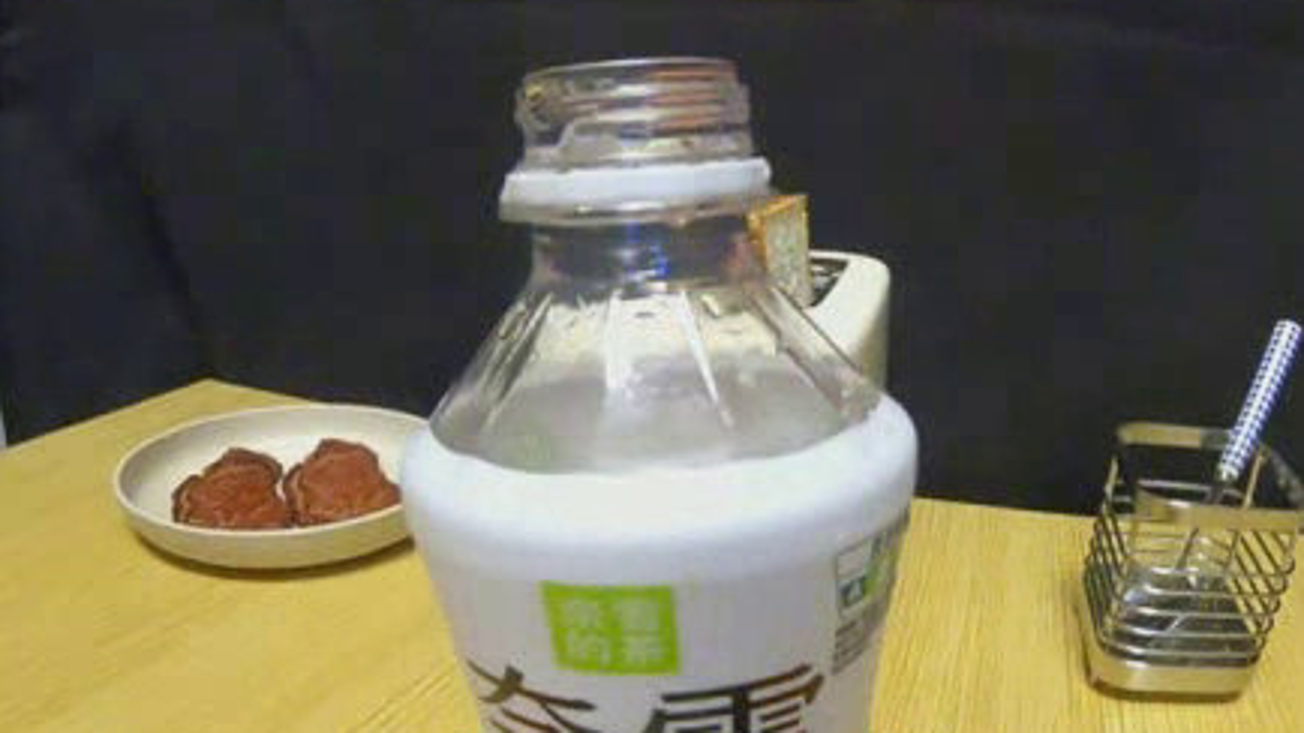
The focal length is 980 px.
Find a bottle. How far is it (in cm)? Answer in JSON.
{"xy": [662, 446], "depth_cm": 8.7}
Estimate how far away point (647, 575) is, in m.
0.084
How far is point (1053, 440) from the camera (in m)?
0.523
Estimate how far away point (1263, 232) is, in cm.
45.4
